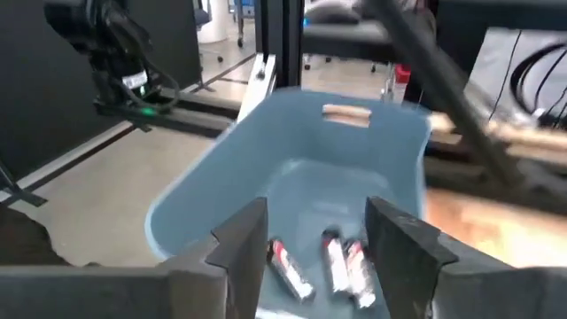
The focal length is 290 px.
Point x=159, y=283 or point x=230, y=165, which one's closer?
Point x=159, y=283, I think.
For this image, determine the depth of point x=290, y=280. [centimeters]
Estimated at 19.7 centimetres.
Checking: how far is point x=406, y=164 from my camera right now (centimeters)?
Approximately 25.2 centimetres.
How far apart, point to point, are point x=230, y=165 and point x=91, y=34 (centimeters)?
Just about 27.0 centimetres.
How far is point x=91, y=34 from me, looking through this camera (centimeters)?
Close to 33.3 centimetres.
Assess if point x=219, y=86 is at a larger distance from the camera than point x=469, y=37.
yep
